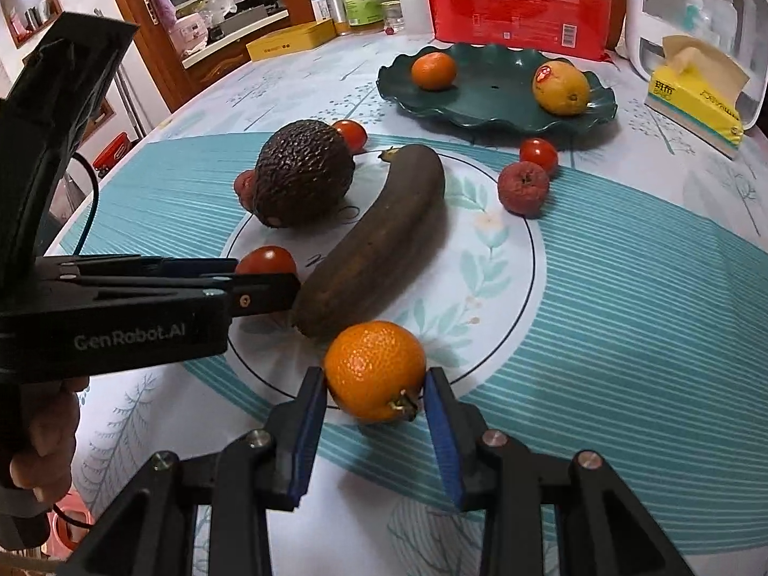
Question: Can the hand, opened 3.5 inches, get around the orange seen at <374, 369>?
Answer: Yep

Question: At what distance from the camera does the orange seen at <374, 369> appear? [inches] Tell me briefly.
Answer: The z-distance from the camera to the orange seen at <374, 369> is 4.2 inches.

